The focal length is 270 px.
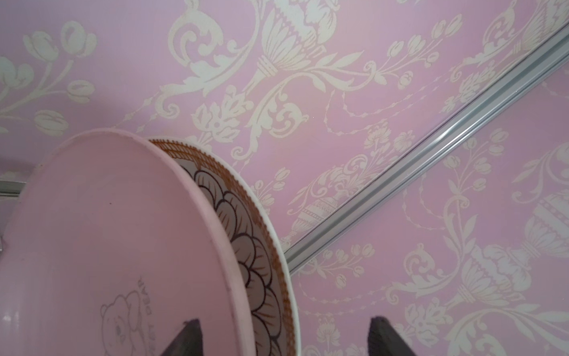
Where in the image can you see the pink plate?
(97, 277)

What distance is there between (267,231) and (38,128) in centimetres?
23.8

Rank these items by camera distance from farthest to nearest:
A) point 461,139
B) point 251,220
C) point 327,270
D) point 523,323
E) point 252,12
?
point 327,270, point 461,139, point 523,323, point 252,12, point 251,220

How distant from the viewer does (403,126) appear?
1.409 feet

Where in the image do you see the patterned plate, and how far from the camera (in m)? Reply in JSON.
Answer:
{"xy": [255, 269], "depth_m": 0.129}

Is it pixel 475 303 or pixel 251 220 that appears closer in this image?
pixel 251 220

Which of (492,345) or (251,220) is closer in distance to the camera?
(251,220)

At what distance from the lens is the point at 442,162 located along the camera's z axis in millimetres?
476

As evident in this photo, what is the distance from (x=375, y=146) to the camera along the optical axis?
437 mm

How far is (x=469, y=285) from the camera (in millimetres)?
402

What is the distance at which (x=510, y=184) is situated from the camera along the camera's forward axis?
0.41 metres

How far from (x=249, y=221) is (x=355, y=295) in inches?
16.73

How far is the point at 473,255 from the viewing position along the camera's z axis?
0.41 m

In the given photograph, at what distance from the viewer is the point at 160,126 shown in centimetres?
27.5

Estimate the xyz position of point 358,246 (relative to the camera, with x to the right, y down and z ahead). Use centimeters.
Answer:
(14.1, 12.2, 51.5)

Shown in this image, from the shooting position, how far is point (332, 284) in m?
0.52

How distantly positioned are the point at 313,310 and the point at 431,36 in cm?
46.3

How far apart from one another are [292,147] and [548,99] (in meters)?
0.41

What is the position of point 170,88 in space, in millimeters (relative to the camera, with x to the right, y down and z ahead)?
(-106, -78, 254)
